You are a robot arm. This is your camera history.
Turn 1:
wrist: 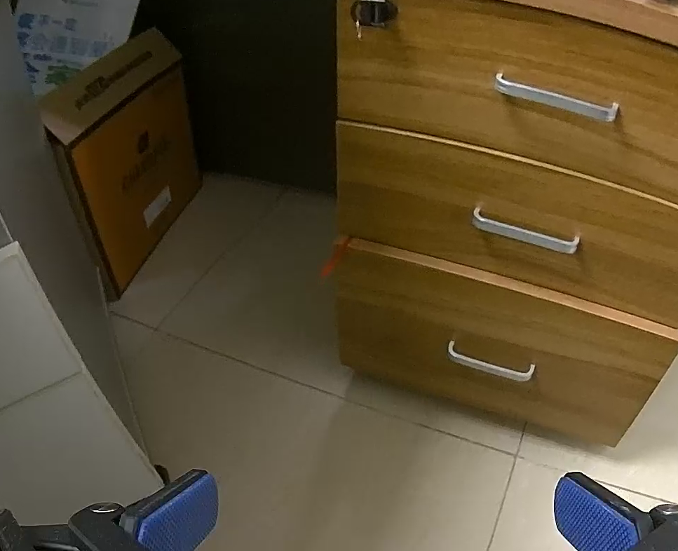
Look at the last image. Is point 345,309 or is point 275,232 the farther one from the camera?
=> Out of point 345,309 and point 275,232, the one further from the camera is point 275,232.
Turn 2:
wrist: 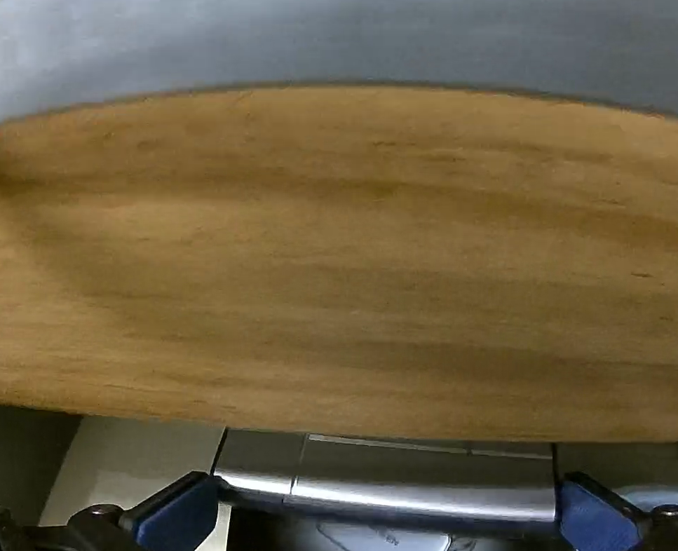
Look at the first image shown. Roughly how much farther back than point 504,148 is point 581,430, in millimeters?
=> The front-to-back separation from point 504,148 back to point 581,430 is 160mm.
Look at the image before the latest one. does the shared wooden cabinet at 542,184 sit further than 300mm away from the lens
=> yes
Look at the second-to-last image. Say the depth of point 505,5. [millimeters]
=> The depth of point 505,5 is 363mm.
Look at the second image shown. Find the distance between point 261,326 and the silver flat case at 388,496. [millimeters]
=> The distance from point 261,326 to the silver flat case at 388,496 is 74mm.
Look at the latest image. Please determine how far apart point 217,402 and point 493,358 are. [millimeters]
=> Taking depth into account, point 217,402 and point 493,358 are 45mm apart.
